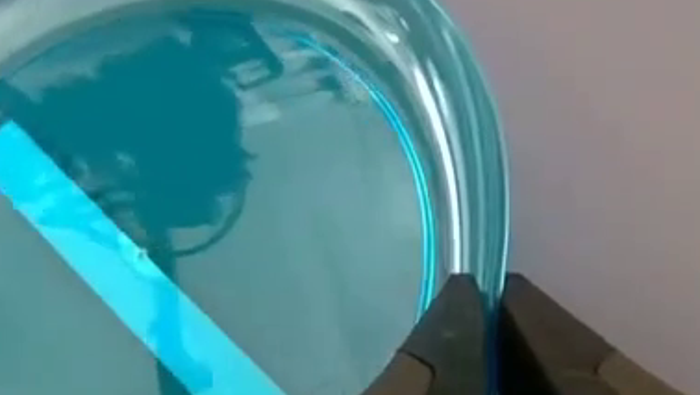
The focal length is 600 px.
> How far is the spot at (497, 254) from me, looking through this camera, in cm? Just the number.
12.2
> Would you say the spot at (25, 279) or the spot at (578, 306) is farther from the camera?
spot at (25, 279)
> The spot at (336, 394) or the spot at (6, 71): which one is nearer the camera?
spot at (336, 394)
